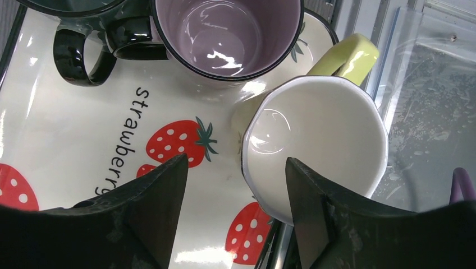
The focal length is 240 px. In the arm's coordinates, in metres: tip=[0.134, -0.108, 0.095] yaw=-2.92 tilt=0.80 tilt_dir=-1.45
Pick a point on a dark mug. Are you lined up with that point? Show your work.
Dark mug: pixel (228, 38)
Where the gripper would land if lowered straight down: (226, 144)
Gap right in the picture ≈ 0.002 m
Gap up in the picture ≈ 0.098 m
Picture right, in the arm's axes = (cos(yaw), sin(yaw)) = (cos(-2.92), sin(-2.92)) = (-0.976, -0.220)
Picture up, in the arm's axes = (-sin(yaw), cos(yaw)) = (0.220, -0.976)
Move = gap right * picture right + gap up * picture up = 0.002 * (-0.976, -0.220) + 0.098 * (0.220, -0.976) = (0.020, -0.096) m
New position = tip + move = (0.134, -0.108) + (0.020, -0.096) = (0.154, -0.204) m
Distance to move = sqrt(0.020^2 + (-0.096)^2) = 0.098 m
Lined up (within 0.02 m)? 0.098 >= 0.02, so no
